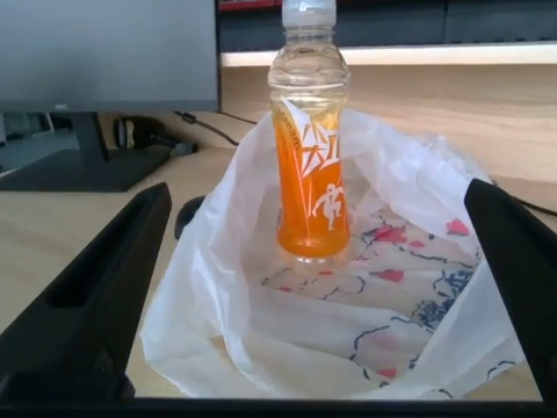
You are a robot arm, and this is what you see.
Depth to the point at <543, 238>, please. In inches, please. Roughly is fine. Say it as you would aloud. Three inches
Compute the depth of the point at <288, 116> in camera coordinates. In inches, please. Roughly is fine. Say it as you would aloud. Eleven inches
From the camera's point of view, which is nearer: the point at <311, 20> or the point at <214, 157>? The point at <311, 20>
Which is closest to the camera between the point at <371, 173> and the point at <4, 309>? The point at <4, 309>
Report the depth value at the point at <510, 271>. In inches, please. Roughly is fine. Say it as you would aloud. Four inches
